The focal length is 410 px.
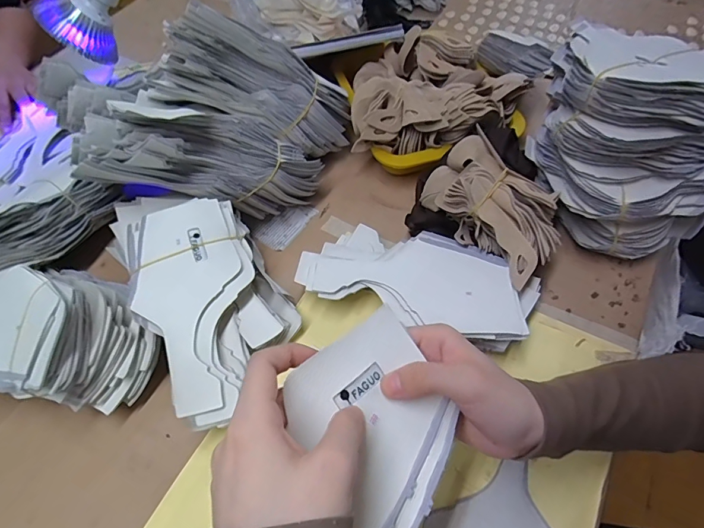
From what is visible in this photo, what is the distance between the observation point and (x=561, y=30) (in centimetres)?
73.5

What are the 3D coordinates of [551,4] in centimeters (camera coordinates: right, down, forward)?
(37.7, -49.2, 77.9)

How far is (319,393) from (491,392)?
0.334 ft

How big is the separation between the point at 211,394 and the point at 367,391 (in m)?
0.157

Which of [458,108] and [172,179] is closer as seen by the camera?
[172,179]

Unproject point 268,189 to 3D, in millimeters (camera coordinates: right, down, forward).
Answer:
(-90, -80, 441)

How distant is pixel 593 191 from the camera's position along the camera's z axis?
0.391 meters

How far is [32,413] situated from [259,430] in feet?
1.070

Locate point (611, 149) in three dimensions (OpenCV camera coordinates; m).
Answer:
(0.238, -0.105, 0.377)

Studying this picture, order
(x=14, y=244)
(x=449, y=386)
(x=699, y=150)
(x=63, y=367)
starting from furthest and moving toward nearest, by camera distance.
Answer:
(x=14, y=244) → (x=699, y=150) → (x=63, y=367) → (x=449, y=386)

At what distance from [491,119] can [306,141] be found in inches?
8.60

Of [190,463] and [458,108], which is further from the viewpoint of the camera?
[458,108]

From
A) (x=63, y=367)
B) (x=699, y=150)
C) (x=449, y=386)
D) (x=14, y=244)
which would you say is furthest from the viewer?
(x=14, y=244)

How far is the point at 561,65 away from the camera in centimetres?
43.5

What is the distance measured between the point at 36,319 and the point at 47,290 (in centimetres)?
2.5

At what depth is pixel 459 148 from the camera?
42.9cm

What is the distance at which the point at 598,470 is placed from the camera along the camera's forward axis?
0.334m

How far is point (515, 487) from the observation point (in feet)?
1.107

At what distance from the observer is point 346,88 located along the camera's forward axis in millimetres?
563

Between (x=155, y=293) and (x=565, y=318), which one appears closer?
(x=155, y=293)

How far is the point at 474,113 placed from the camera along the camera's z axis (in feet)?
1.518

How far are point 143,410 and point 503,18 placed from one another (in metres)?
0.851

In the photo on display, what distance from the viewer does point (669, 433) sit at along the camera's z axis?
314 mm
